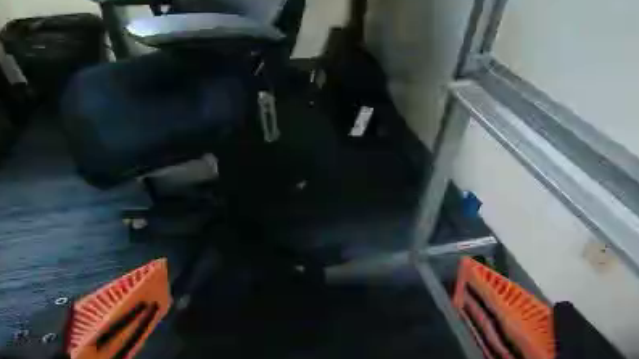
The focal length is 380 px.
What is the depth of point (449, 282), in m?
1.101
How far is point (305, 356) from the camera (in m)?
0.972
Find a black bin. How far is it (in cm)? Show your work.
Location: (52, 45)
Endpoints: (23, 70), (83, 15)
Size in pixels = √((83 − 23)² + (70 − 15)²) = 81 px
True size ≈ 34.5 cm
Distance = focal length × true size ÷ size in pixels = 380 × 34.5 ÷ 81 = 161.9 cm
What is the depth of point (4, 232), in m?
1.264
